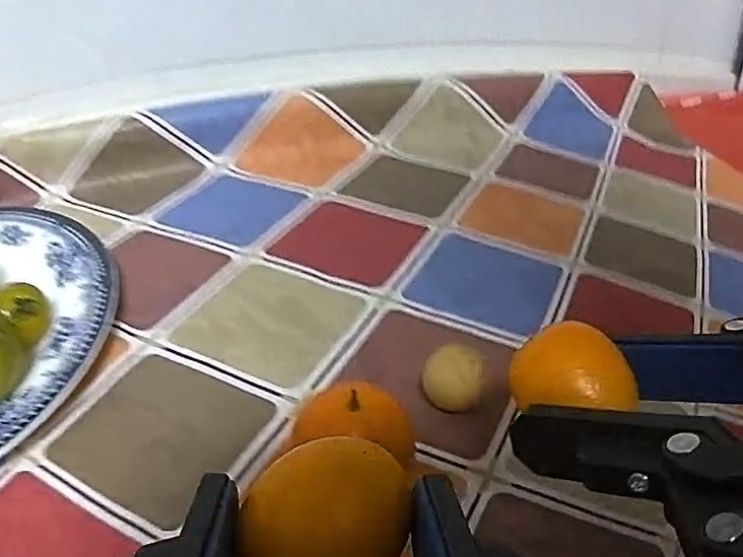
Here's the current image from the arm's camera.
(1) 0.04 meters wide hole, the small tan fruit seen at column 452, row 377 pass or not
Yes or no?
Solution: yes
(2) Depth to the small tan fruit seen at column 452, row 377, please. In metres, please.
Solution: 0.225 meters
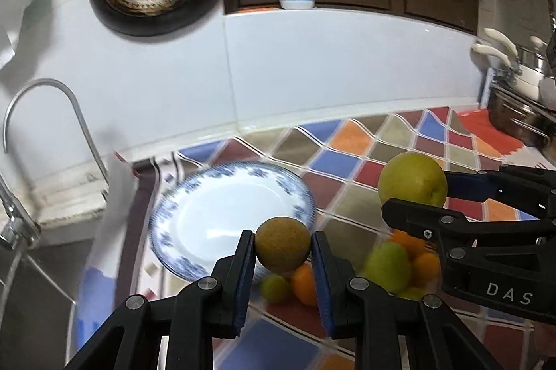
(3) Depth to the green apple seen at column 413, row 177, please. In metres, please.
Solution: 0.136 meters
